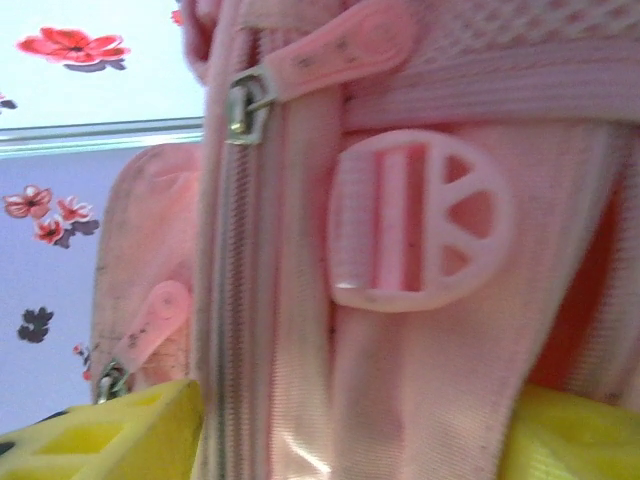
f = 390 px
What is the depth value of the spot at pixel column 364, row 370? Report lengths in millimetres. I'd estimate 77 millimetres.
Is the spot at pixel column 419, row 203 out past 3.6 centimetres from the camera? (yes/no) Yes
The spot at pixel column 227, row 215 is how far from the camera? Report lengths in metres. Somewhere near 0.080 metres.
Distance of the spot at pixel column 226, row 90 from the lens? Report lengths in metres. Its depth is about 0.078 metres.
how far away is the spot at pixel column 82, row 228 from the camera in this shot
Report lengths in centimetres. I'd estimate 64.9 centimetres.
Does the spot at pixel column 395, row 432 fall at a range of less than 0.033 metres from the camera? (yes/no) No
